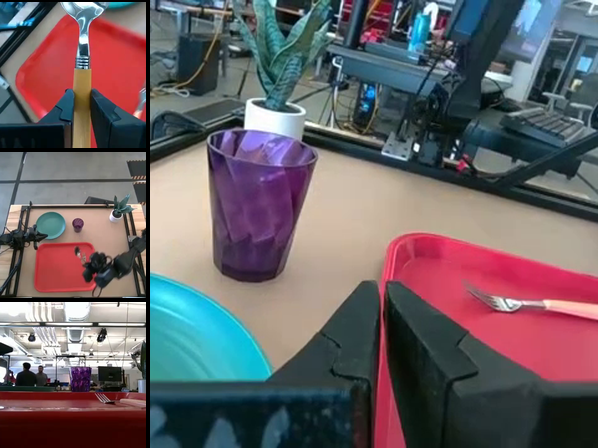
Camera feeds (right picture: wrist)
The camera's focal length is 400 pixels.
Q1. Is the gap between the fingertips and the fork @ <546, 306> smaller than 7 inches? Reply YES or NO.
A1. NO

